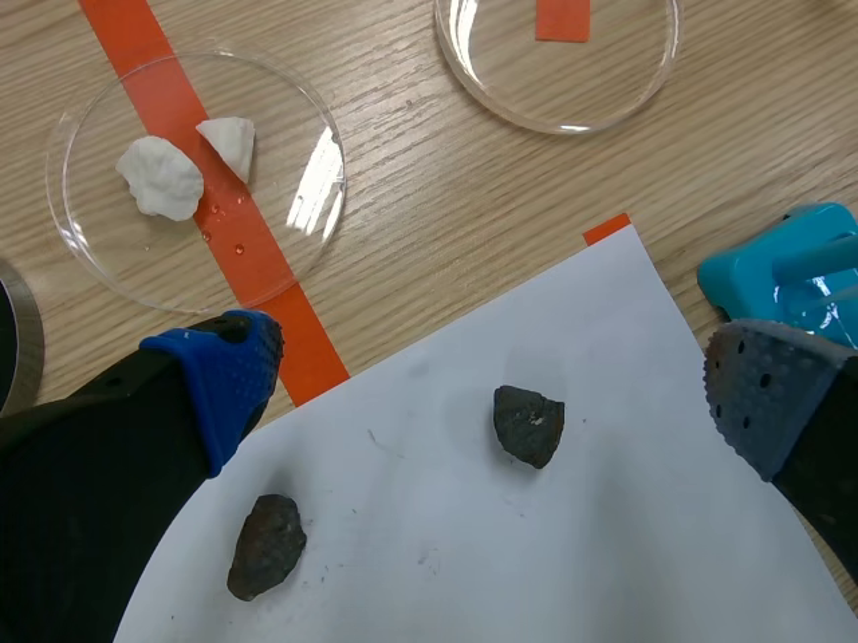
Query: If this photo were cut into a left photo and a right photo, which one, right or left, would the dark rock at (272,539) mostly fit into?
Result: Left
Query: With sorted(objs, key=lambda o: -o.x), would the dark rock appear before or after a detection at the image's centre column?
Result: After
